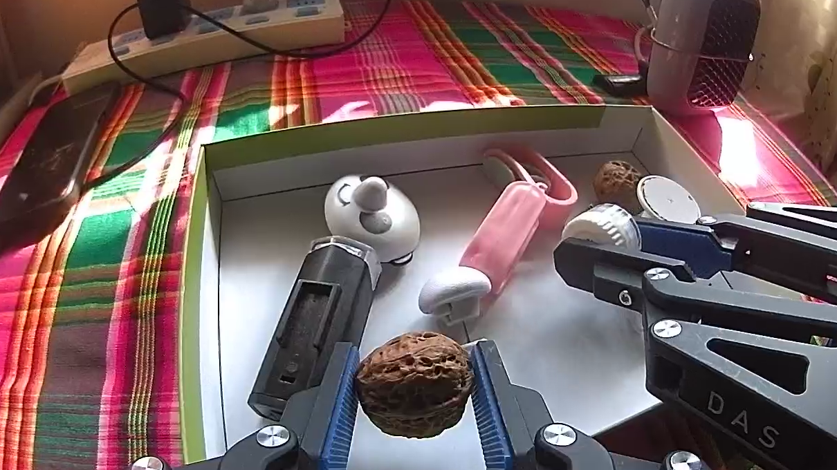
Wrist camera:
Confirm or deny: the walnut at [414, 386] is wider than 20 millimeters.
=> yes
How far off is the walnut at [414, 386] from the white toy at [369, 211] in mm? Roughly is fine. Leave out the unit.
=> 78
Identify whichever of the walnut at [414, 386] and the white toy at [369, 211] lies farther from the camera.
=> white toy
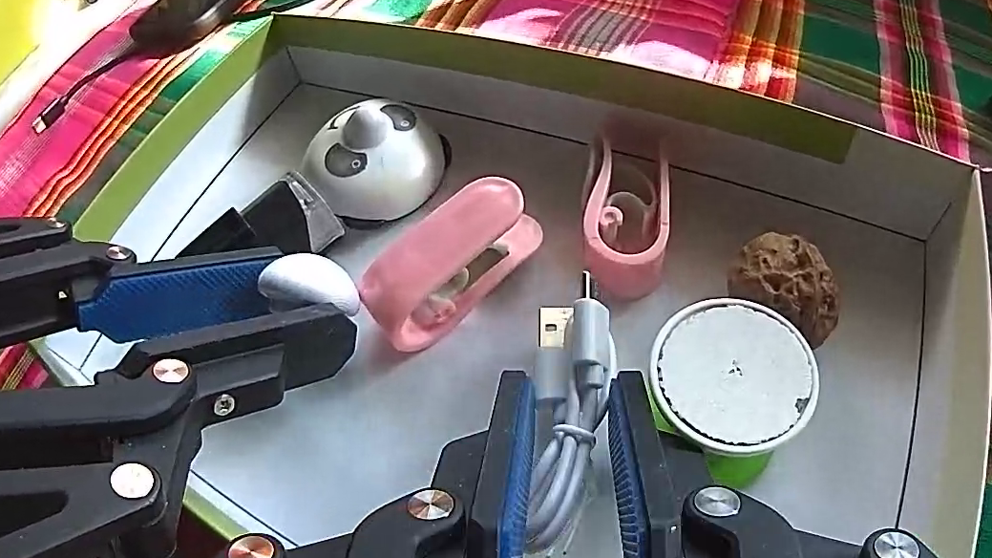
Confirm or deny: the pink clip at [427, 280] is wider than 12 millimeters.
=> yes
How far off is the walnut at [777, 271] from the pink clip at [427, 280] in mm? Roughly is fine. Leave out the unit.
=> 81
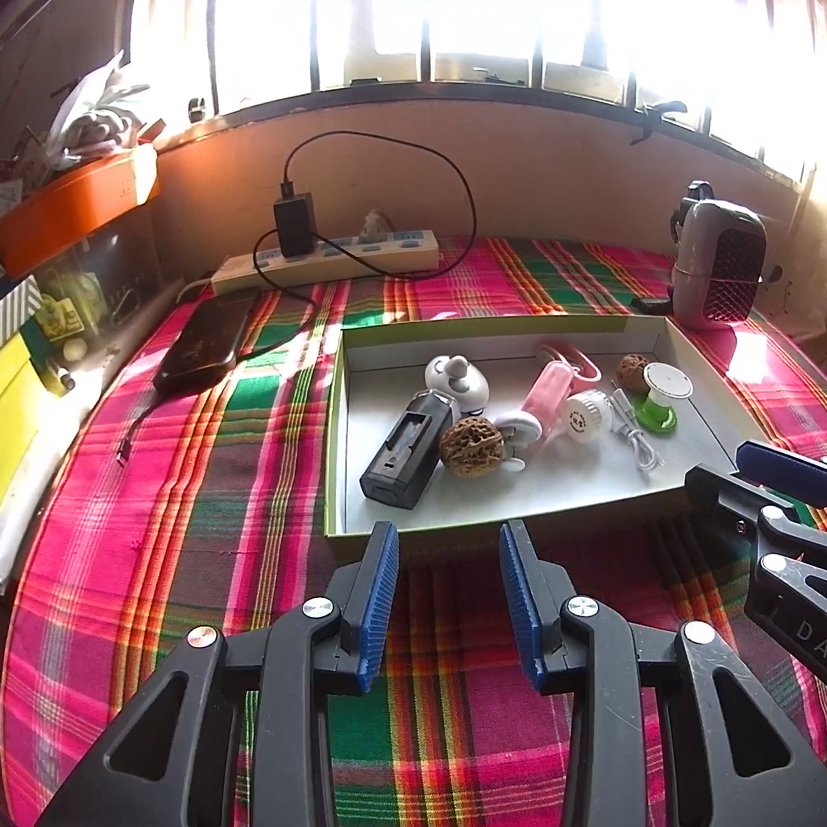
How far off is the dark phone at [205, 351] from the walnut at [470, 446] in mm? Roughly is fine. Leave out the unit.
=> 233
